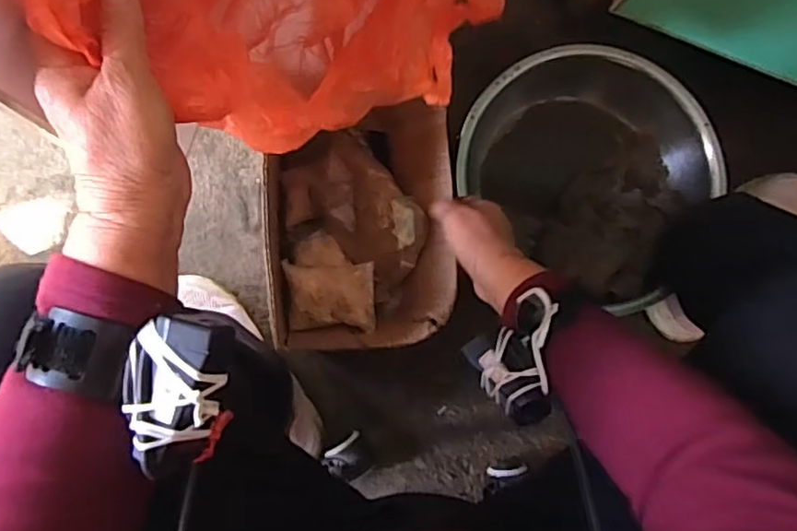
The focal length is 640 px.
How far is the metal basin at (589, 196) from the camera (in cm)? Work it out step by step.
Edge pixels: (491, 84), (687, 214)
Physical size ≈ 27.7 cm
Size in the image = √((687 - 491)² + (214 - 84)²) = 235 px
Distance from the camera = focal length × physical size / size in the image = 640 × 27.7 / 235 = 75.4 cm
